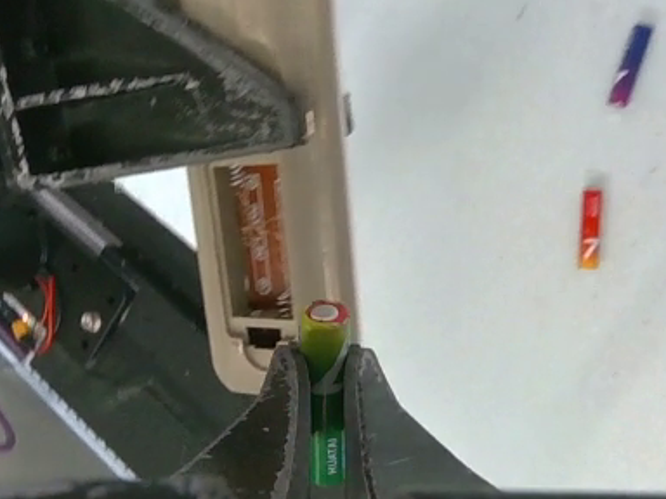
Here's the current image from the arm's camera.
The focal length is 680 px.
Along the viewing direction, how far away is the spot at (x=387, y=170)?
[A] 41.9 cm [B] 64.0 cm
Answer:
[A] 41.9 cm
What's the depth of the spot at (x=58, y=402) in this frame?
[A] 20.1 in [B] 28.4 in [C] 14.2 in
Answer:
[A] 20.1 in
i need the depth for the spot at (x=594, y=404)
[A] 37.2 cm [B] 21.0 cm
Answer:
[A] 37.2 cm
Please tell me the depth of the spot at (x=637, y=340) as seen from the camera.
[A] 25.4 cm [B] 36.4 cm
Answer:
[B] 36.4 cm
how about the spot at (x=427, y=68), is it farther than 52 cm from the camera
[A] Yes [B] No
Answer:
[B] No
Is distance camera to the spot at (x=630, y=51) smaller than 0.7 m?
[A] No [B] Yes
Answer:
[B] Yes
